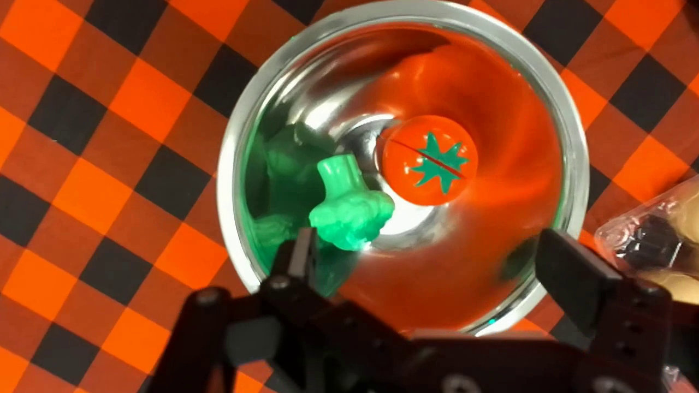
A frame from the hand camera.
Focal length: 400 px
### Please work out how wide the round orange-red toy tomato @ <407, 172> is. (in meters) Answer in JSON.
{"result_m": 0.057}

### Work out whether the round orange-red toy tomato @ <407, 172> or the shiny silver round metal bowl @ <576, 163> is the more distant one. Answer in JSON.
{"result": "round orange-red toy tomato"}

